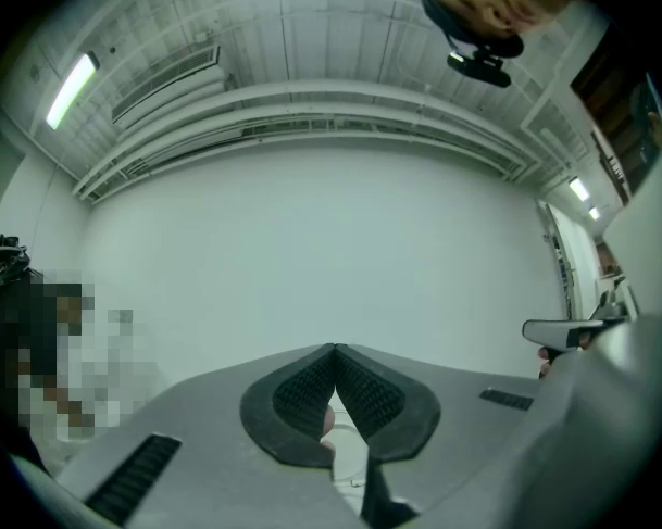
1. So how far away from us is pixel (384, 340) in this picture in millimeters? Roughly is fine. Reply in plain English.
I'd estimate 801 mm.
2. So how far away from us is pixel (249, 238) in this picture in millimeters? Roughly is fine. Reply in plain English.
I'd estimate 935 mm.
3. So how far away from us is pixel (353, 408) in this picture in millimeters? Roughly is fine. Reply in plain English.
I'd estimate 81 mm.
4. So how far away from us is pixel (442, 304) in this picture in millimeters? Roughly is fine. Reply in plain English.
I'd estimate 874 mm.
